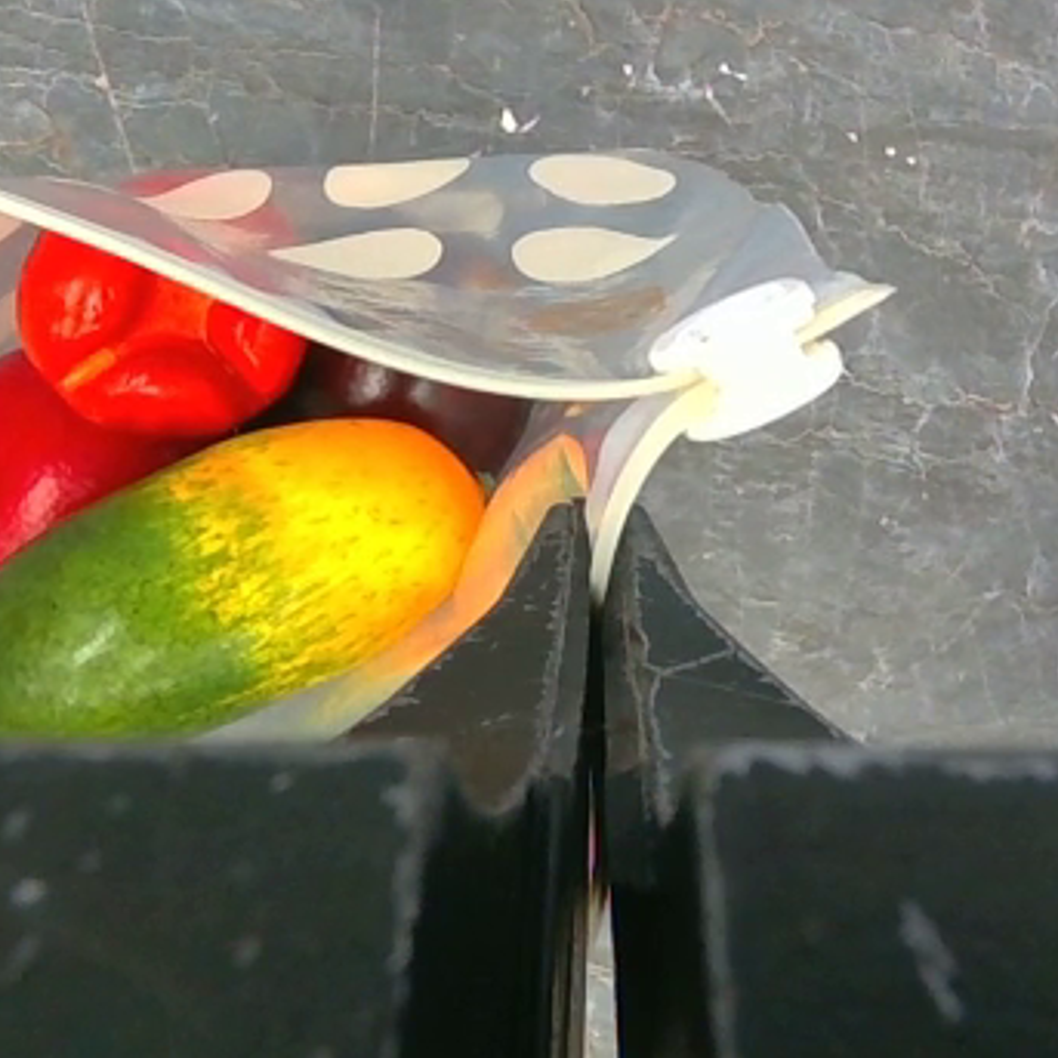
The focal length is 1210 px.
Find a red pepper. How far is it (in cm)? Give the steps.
Location: (137, 350)
Endpoints: (19, 301), (264, 409)
Span in pixels = sqrt((264 - 19)**2 + (409 - 301)**2) = 268 px
Actual span ~ 5.6 cm
Depth = focal length * actual span / span in pixels = 1210 * 5.6 / 268 = 25.3 cm
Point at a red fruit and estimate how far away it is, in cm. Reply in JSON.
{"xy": [13, 464], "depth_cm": 27.0}
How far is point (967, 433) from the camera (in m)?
0.386
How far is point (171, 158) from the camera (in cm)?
37.2
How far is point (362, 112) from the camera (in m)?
0.379
